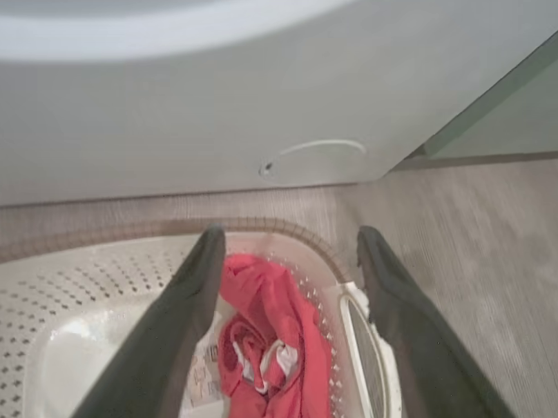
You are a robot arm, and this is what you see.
What's the distance to the spot at (267, 373) from the camera position (centimetres)? Number only.
29.5
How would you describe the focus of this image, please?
The image is somewhat soft, and the dark gripper fingers look blurry.
Now determine: the crumpled bright red cloth garment @ (275, 365) or the spot at (251, 98), which is farther from the camera?
crumpled bright red cloth garment @ (275, 365)
Depth estimate for the spot at (412, 133), please. Measure in centimetres. Number only.
30.1
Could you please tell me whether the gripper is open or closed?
It is open.
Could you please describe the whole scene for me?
A pale, perforated plastic basket sits on a greyish wood-look floor, with a crumpled red cloth inside it. A large white or light grey appliance-like object stands just behind the basket. Two dark gripper fingers reach into view from the bottom of the photo.
Given the glossy white washing machine @ (137, 131) and the spot at (217, 165), return the one closer to the camera.
glossy white washing machine @ (137, 131)
